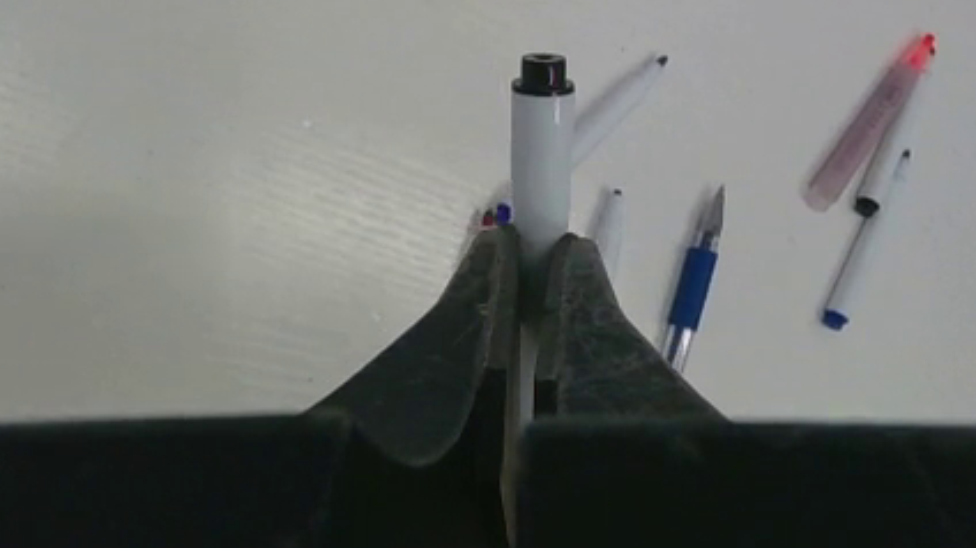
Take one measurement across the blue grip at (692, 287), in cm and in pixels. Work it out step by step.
Actual size: about 2.8 cm
Edges: (682, 325), (703, 249)
Size in pixels = sqrt((703 - 682)^2 + (325 - 249)^2) = 79 px
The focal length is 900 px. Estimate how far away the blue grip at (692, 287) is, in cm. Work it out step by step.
Depth = focal length * actual size / size in pixels = 900 * 2.8 / 79 = 31.9 cm
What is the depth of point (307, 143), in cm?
25.6
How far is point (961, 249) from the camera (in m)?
0.412
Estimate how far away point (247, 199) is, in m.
0.247
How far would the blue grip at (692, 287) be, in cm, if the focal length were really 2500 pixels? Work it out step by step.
Depth = focal length * actual size / size in pixels = 2500 * 2.8 / 79 = 88.6 cm
